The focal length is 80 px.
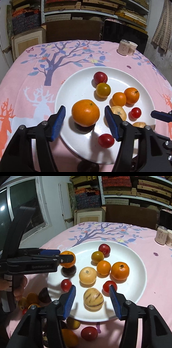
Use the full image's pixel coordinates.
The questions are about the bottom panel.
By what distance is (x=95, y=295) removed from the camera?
0.438 ft

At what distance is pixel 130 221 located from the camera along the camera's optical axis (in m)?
1.011

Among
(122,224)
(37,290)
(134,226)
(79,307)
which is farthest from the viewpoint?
(122,224)

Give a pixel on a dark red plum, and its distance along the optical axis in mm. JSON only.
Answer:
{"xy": [104, 249], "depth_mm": 240}

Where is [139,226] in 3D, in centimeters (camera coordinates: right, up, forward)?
(80.1, 56.3, 95.6)

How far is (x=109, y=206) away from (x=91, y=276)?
52.69 inches

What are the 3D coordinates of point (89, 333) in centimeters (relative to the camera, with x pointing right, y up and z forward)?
(0.2, -11.9, 9.6)

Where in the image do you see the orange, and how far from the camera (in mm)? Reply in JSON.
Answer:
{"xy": [69, 265], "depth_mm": 205}

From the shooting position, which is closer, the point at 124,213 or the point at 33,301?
the point at 33,301

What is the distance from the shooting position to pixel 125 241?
0.337 metres

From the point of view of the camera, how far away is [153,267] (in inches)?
7.67

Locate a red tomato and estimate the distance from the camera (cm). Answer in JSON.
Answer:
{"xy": [89, 333], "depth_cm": 9.6}

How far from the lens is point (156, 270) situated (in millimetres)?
185

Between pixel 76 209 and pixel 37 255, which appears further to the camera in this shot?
pixel 76 209

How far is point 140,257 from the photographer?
0.794 feet

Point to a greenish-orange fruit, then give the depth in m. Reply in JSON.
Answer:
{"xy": [97, 257], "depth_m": 0.223}

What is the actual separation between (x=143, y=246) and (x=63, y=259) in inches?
12.77

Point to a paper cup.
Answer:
(171, 238)

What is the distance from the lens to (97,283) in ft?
0.634

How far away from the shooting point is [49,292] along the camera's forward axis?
0.166 meters

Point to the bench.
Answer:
(165,276)

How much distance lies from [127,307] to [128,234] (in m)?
0.417

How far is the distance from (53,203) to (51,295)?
152.9cm
